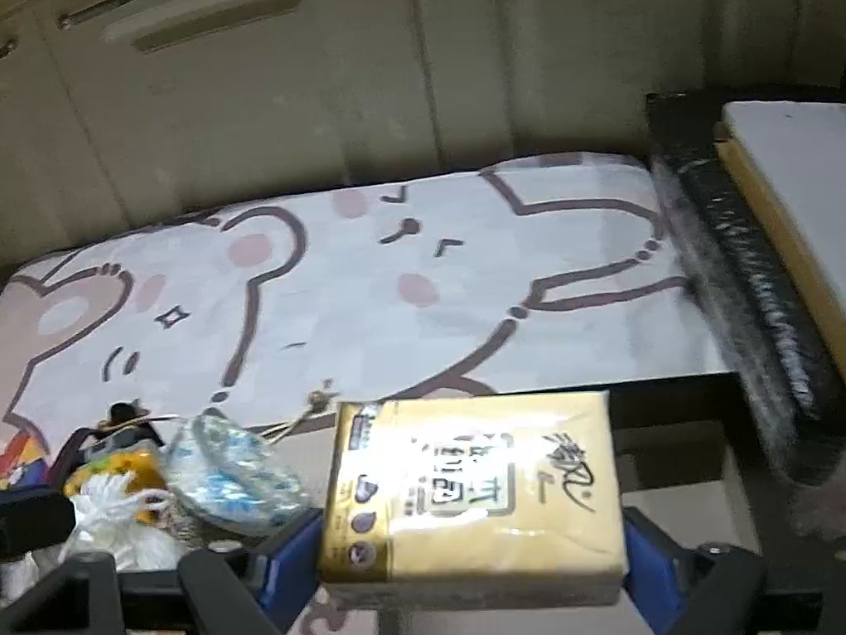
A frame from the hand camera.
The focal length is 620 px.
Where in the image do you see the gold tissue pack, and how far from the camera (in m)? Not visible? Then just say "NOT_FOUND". (472, 489), 0.133 m
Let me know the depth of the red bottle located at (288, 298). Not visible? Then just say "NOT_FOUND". NOT_FOUND
